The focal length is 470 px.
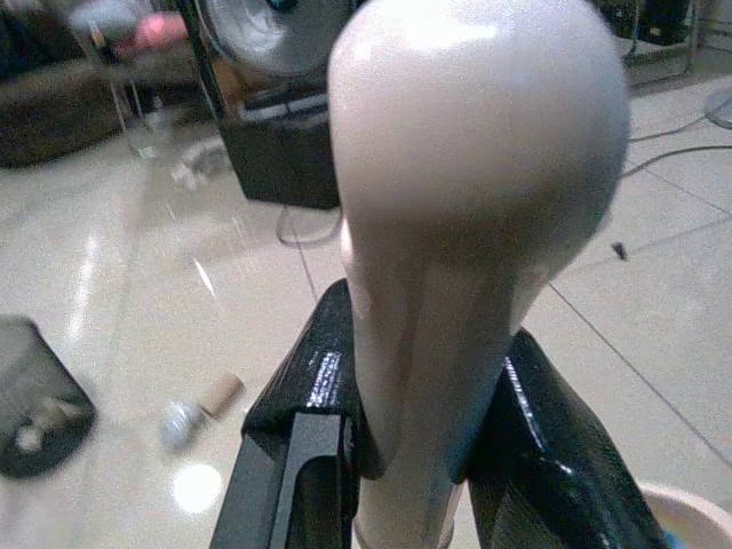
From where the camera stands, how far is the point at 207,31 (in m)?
1.200

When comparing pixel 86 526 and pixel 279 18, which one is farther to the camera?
pixel 279 18

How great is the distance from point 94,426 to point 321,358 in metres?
1.084

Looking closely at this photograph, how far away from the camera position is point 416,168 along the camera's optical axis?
0.189 ft

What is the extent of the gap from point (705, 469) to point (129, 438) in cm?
99.8

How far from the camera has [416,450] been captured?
0.212ft

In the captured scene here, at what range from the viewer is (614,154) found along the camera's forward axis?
6.1cm

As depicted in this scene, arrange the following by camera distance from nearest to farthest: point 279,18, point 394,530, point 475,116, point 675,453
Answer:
point 475,116 < point 394,530 < point 675,453 < point 279,18

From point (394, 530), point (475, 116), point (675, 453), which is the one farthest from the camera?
point (675, 453)

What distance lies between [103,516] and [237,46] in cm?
110.2

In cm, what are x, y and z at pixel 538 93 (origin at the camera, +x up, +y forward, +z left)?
(2.2, 5.5, -2.0)

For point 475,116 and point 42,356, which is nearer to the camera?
point 475,116

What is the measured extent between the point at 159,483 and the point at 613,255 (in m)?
1.056

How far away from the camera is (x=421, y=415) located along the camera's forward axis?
0.060 meters

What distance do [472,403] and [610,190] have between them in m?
0.035

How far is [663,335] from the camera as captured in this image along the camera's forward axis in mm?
890

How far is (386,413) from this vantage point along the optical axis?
6.1 cm

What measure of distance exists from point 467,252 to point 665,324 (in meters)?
1.021

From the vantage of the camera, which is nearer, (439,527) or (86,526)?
(439,527)

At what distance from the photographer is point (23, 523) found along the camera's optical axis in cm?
81.6

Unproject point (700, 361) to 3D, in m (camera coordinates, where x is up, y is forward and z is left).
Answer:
(-0.157, 0.838, -0.596)

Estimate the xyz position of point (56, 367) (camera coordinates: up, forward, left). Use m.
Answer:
(-0.178, 0.890, 0.601)

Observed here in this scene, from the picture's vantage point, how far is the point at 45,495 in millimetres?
846
